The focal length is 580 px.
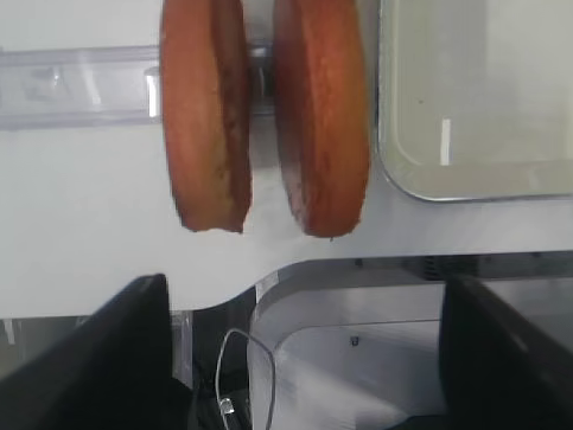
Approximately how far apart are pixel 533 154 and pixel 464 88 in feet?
0.15

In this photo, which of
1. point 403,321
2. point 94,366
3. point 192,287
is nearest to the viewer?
point 94,366

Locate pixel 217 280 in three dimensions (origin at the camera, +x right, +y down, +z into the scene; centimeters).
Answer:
(-3.4, 3.2, 29.4)

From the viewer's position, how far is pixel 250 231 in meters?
0.28

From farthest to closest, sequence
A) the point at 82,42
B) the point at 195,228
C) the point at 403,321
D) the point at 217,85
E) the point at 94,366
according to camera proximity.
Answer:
the point at 403,321 > the point at 82,42 > the point at 195,228 > the point at 217,85 > the point at 94,366

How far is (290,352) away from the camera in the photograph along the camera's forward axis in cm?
56.2

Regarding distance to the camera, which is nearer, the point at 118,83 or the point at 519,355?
the point at 519,355

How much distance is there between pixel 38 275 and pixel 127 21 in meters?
0.13

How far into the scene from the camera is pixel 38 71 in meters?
0.26

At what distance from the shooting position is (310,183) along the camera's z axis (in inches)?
6.98

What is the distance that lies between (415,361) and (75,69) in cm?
42.6

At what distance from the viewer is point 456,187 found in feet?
0.84

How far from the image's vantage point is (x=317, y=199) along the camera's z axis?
0.586ft

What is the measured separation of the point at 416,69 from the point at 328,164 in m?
0.11

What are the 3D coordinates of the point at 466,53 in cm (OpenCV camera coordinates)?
(8.0, -7.2, 25.3)

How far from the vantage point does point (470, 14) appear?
247 millimetres

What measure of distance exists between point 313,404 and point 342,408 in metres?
0.03

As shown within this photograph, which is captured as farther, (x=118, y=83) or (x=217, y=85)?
(x=118, y=83)

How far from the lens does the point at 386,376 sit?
0.57m

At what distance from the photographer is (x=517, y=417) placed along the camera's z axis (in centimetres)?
8.4

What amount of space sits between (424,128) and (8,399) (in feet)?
0.73

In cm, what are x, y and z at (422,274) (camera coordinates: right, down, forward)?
(13.7, 5.9, 58.7)

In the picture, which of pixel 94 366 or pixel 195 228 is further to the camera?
pixel 195 228
